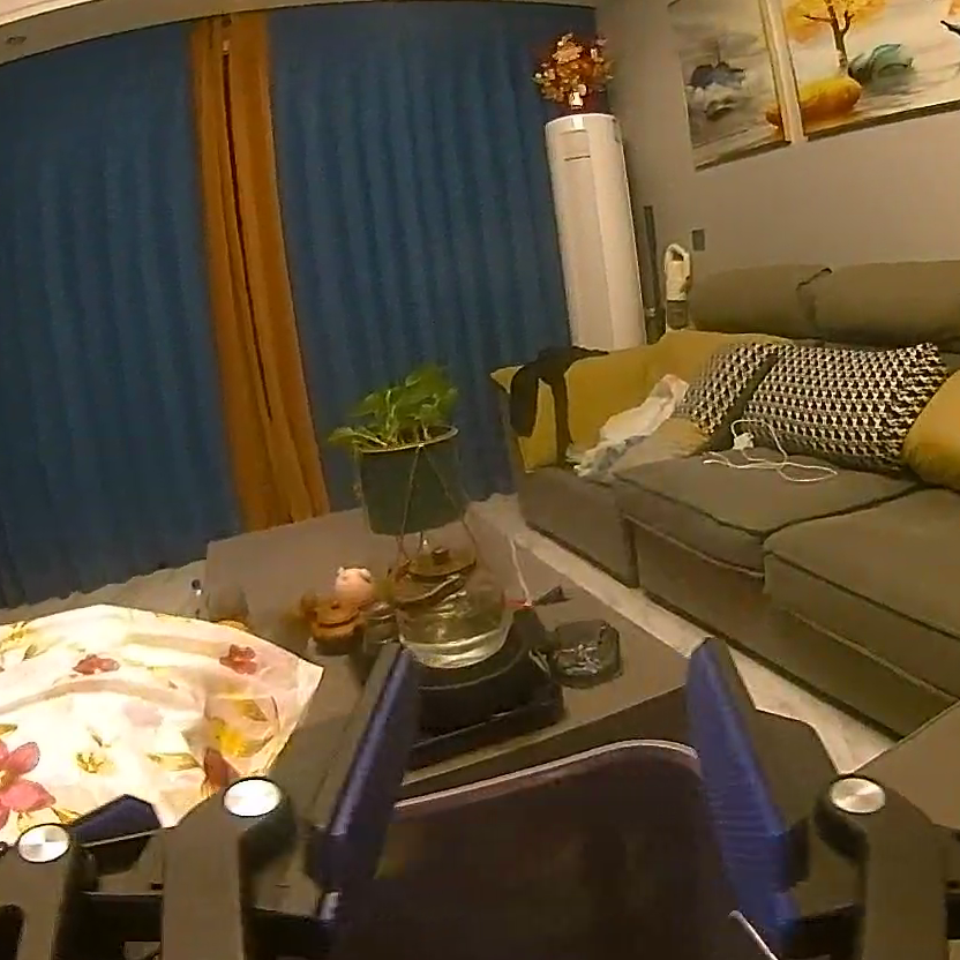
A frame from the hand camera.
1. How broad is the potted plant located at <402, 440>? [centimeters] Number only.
18.9
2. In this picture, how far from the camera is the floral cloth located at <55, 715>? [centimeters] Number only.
32.6
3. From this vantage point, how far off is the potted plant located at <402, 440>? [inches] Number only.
48.1
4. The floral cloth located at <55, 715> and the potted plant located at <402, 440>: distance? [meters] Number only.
0.922
